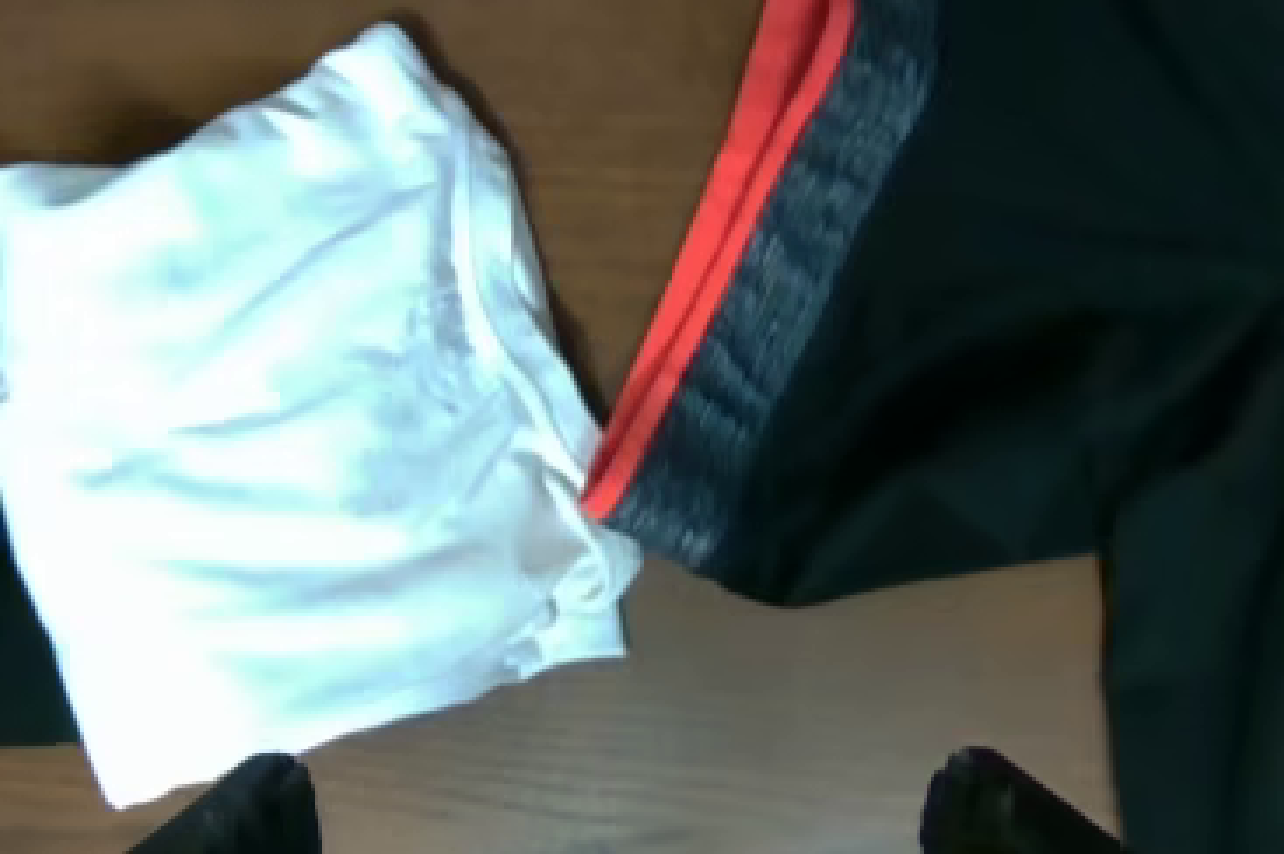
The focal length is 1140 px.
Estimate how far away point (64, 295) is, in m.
0.37
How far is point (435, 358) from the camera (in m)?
0.40
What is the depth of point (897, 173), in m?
0.43
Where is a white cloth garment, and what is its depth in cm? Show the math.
Location: (292, 435)
Edges: (189, 141), (382, 722)
Apparent size = sqrt((382 - 189)^2 + (722 - 141)^2) = 612 px
True size ≈ 20.9 cm
Depth = focal length * true size / apparent size = 1140 * 20.9 / 612 = 38.9 cm
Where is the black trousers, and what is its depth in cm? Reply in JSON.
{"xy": [1226, 159], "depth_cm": 42.2}
